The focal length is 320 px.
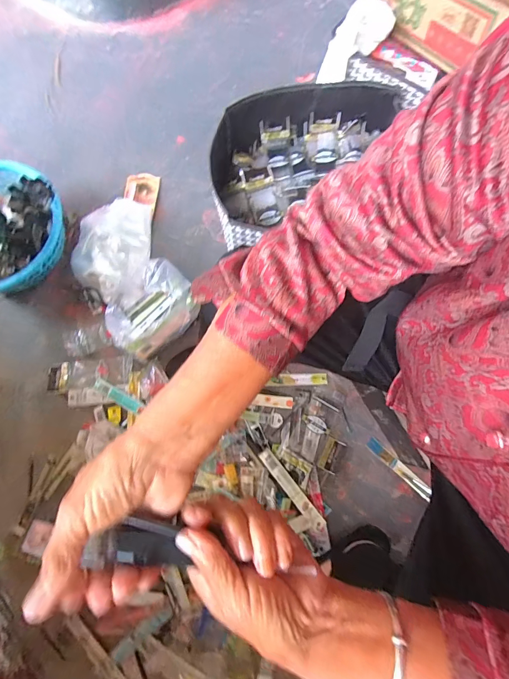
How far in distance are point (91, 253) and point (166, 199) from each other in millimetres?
252

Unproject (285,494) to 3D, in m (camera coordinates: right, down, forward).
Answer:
(0.062, 0.304, 0.640)

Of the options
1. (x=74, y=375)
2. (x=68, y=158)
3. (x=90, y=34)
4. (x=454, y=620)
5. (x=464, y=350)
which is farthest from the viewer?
(x=90, y=34)

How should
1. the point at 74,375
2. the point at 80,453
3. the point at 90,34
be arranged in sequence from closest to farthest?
the point at 80,453
the point at 74,375
the point at 90,34

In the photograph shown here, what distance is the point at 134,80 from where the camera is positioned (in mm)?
952

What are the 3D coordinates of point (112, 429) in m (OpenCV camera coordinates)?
(-0.302, 0.192, 0.687)

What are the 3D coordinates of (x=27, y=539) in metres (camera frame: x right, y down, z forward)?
(-0.465, 0.411, 0.665)

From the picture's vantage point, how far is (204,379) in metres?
0.221

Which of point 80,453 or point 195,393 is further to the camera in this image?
point 80,453

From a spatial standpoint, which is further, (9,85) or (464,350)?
(9,85)

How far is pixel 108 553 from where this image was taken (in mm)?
212

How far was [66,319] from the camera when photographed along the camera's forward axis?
32.00 inches

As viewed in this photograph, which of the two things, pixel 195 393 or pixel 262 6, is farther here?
pixel 262 6

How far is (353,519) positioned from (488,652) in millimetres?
484

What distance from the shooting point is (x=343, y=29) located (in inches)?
27.75

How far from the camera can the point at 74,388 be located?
72.8 centimetres

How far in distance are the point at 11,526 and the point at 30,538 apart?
5.6 cm

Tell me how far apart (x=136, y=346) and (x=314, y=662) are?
60.3 cm

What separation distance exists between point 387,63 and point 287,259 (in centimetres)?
86.3

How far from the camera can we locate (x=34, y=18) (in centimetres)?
100.8

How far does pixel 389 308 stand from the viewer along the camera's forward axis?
0.310 metres

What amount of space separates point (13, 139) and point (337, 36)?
89.7 cm

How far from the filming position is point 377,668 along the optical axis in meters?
0.203
